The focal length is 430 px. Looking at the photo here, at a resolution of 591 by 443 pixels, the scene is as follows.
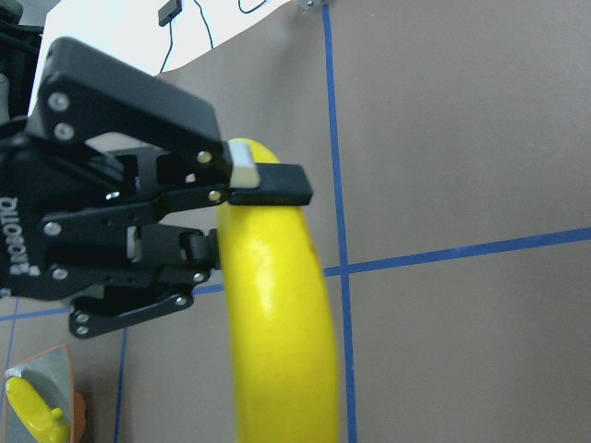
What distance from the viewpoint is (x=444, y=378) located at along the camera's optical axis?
1.286 feet

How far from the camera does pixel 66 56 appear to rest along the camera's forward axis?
0.360ft

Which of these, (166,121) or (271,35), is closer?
(166,121)

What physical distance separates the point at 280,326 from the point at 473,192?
0.34 m

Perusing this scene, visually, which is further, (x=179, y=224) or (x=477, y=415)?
(x=179, y=224)

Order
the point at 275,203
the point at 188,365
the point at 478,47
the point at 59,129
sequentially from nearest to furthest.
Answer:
the point at 59,129 → the point at 275,203 → the point at 478,47 → the point at 188,365

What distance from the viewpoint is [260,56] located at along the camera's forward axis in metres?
0.63

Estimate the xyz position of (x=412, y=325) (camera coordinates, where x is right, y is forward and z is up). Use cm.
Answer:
(11.5, 41.9, -10.4)

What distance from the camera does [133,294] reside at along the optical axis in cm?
16.5

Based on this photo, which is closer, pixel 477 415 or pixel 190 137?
pixel 190 137

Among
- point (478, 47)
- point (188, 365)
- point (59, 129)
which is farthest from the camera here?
point (188, 365)

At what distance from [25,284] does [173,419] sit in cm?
49.9

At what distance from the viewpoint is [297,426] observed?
0.409 feet

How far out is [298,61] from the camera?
586 mm

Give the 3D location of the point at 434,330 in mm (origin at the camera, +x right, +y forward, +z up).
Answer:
(132, 406, -106)

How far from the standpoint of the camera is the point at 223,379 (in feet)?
1.78

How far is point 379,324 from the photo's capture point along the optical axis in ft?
1.44

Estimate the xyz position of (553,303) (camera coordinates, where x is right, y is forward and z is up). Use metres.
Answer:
(0.216, 0.356, -0.070)

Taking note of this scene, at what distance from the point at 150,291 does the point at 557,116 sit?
38.6cm

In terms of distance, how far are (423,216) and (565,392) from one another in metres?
0.19

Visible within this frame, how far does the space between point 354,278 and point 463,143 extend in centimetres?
18.0

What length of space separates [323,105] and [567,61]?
264 millimetres

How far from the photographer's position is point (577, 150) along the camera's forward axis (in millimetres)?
369
